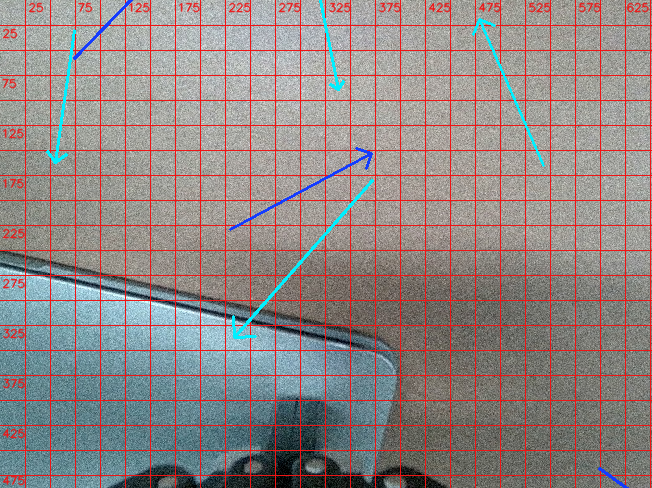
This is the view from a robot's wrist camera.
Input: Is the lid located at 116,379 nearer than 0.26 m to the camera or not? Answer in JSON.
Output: {"answer": true}
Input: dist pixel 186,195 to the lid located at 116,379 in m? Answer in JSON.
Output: {"answer_m": 0.068}
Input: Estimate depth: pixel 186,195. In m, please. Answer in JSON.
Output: {"answer_m": 0.168}
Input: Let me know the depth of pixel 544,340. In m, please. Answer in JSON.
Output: {"answer_m": 0.168}
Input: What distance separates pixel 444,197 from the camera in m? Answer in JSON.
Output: {"answer_m": 0.164}
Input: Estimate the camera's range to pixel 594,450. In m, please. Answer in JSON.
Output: {"answer_m": 0.172}
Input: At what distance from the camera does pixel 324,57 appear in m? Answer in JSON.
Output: {"answer_m": 0.160}
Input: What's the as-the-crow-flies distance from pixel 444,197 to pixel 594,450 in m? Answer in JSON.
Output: {"answer_m": 0.108}
